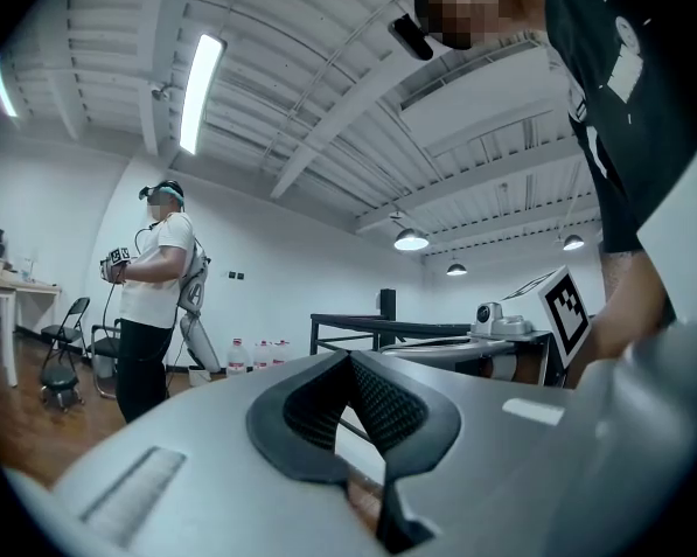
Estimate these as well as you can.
Hey, which is nearer the camera, pixel 311,271 or pixel 340,150? Reply in plain English.

Looks like pixel 340,150.

How far is it from pixel 380,113 over to pixel 311,271 (meters)? Reply in plain English.

I get 2.44 m.

Camera-wise, pixel 260,164 or pixel 380,113, which is closer? Reply in plain English.

Pixel 380,113, by the look of it.

How far does pixel 286,272 lie from the point of view of this shot (meters)? Reply in plain English.

Approximately 2.67 m.

